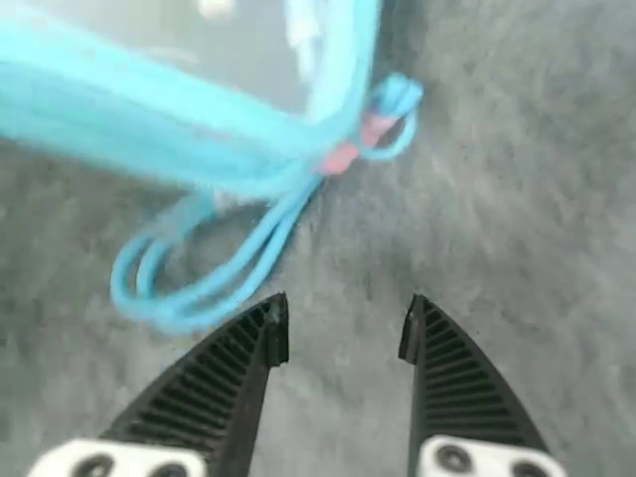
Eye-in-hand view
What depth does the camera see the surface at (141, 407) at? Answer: 8.7 cm
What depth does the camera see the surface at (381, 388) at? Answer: 19.1 cm
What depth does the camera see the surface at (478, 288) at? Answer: 19.4 cm
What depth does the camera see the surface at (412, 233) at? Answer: 19.2 cm
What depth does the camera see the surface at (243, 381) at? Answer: 9.9 cm
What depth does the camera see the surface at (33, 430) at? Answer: 18.2 cm
